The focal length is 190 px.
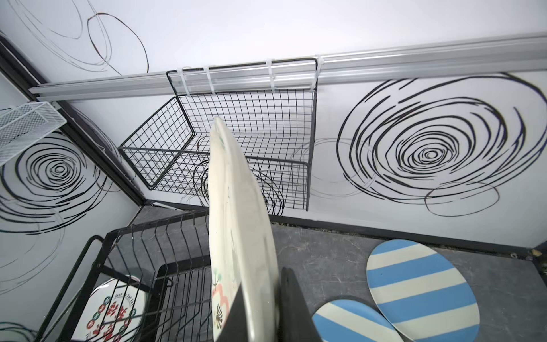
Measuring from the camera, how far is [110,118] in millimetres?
547

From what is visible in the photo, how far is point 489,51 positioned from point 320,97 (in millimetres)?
209

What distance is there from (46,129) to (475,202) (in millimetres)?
983

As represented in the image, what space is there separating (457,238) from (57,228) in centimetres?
110.7

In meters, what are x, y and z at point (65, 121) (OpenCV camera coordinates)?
(-0.493, -0.112, 0.464)

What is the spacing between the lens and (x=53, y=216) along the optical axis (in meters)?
0.55

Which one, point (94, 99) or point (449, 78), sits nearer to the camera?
point (449, 78)

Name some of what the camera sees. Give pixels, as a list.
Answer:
- cream plate [237, 222]

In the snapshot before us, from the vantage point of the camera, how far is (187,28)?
0.32 metres

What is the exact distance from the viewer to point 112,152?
66.4 cm

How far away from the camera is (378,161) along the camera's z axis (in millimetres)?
416

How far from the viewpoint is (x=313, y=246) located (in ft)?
1.74

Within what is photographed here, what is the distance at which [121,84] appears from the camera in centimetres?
38.4

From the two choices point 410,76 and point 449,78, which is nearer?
point 410,76

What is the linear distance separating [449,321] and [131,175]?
3.219 ft

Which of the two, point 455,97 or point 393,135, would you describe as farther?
point 393,135

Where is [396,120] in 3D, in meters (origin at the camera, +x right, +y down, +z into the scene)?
(0.234, -0.086, 0.348)

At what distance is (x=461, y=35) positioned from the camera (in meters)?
0.24
